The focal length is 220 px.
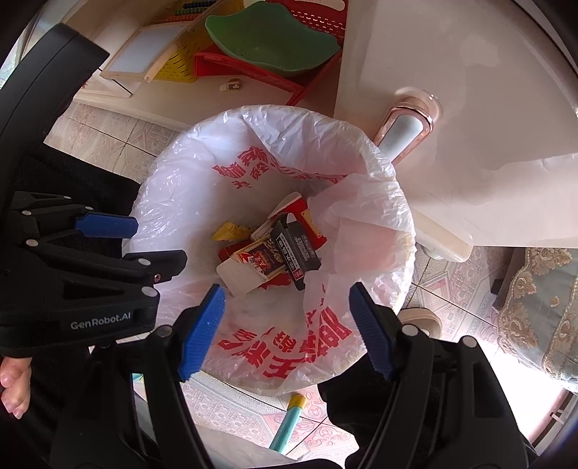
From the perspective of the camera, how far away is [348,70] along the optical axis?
0.365ft

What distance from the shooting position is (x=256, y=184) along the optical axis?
0.301 metres

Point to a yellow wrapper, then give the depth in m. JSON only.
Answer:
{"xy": [231, 231], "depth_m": 0.322}

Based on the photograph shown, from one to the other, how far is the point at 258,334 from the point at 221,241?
155 millimetres

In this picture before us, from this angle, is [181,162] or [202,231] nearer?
[181,162]

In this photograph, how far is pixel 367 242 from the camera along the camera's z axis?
6.93 inches

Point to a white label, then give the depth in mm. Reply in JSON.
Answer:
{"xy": [288, 254], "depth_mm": 315}

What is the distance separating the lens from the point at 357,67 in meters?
0.102

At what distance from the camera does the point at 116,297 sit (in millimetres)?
62

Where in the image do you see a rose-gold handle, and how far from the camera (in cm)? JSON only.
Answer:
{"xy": [405, 134], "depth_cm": 12.1}

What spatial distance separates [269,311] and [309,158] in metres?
0.204

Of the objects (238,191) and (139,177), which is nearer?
(238,191)

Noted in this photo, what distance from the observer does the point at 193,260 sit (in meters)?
0.271

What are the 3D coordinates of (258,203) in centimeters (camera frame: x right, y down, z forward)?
(-4.7, -4.3, 33.8)

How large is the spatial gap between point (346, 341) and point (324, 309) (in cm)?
3.3

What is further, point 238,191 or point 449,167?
point 238,191

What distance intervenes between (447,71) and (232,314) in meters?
0.319

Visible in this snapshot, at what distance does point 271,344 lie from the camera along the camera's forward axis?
212 millimetres

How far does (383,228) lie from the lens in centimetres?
16.0

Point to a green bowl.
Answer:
[271, 40]

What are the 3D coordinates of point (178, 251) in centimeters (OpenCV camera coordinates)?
(-7.1, 1.3, 13.1)
